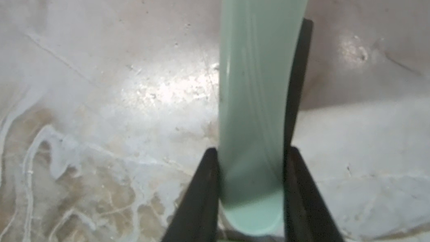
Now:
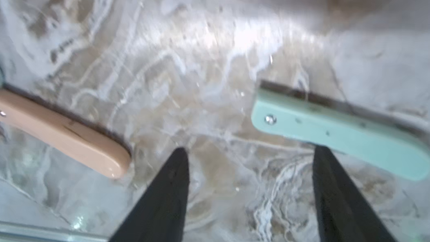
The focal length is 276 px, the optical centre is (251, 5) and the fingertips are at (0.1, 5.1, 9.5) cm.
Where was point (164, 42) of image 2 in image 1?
[65, 203]
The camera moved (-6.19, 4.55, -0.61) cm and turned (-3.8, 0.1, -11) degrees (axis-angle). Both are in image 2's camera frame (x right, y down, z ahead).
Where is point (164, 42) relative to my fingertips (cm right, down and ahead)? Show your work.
In image 1: (65, 203)
Lens distortion: small
Without the rotation = (65, 203) rotated by (3.8, -0.1, 11) degrees = (40, 140)
Shift in x = 40 − 164 = -124 px
Pixels from centre = 40 − 251 = -211 px
Depth = (focal length × move right − pixels from centre × move ahead) / shift = (276 × (-6.19) − (-211) × (-0.61)) / (-124) = (-1708.44 − 128.71) / (-124) = -1837.15 / (-124) = 14.8 cm
Right of the camera = (x − centre x) × depth / focal length = (164 − 251) × 14.8 / 276 = -4.7 cm
Down from the camera = (y − centre y) × depth / focal length = (42 − 5) × 14.8 / 276 = 2.0 cm
From the fingertips = (right, down, depth) − fingertips = (-4.7, 2.0, 14.8) − (0.1, 5.1, 9.5) = (-4.8, -3.1, 5.3) cm
If I closed now, would that point be between the fingertips? no
